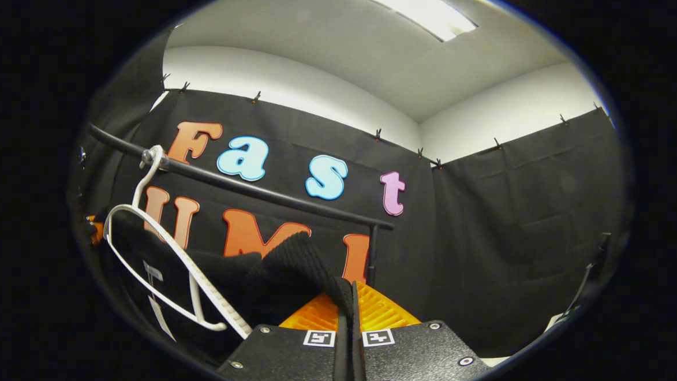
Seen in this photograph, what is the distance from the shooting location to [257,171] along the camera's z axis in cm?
76.2

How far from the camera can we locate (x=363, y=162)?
3.311 ft

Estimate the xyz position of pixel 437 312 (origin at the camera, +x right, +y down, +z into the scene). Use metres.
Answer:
(0.609, 0.866, 0.784)

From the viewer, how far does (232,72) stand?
115.5 centimetres

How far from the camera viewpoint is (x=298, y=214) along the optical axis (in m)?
0.783

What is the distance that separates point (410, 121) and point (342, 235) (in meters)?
1.944

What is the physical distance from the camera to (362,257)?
808 millimetres

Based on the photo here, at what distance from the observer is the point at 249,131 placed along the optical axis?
79.9 cm

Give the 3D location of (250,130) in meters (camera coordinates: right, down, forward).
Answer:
(-0.438, -0.337, 0.802)

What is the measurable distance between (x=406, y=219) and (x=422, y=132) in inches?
60.43

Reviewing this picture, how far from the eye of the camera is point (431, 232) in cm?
105.7

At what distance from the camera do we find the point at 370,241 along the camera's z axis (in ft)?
1.147

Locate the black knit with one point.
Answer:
[275, 269]

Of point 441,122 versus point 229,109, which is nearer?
point 229,109

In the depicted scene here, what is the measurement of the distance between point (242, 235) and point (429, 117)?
2.349 meters

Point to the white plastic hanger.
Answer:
(171, 252)

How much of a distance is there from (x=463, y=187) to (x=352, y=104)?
4.344 ft

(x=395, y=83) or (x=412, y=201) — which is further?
(x=395, y=83)

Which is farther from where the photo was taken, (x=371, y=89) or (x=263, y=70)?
(x=371, y=89)
